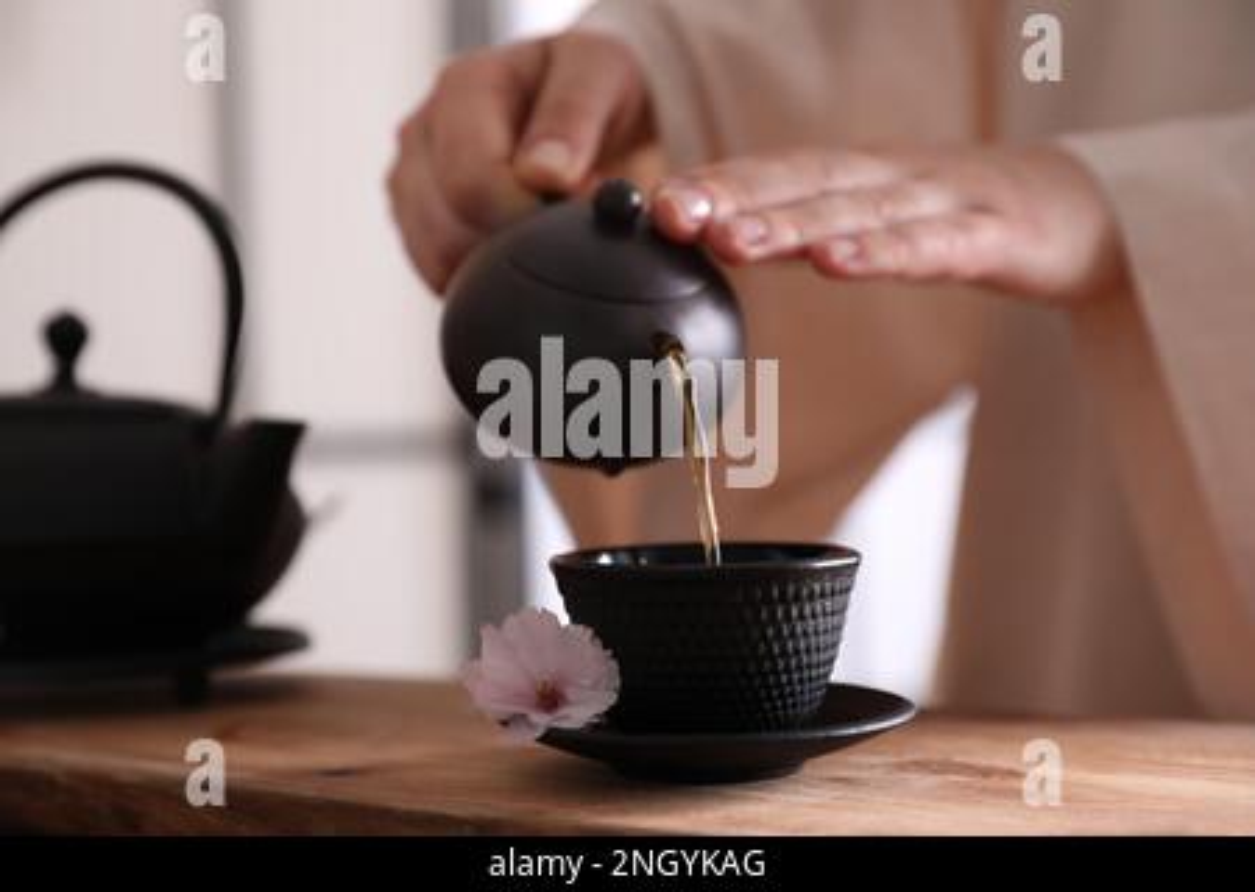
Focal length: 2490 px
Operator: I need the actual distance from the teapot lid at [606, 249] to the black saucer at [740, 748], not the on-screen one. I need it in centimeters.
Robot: 16.4 cm
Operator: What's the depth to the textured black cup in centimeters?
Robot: 66.8 cm
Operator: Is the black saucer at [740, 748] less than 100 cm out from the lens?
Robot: yes
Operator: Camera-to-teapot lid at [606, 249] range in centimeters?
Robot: 73.6 cm
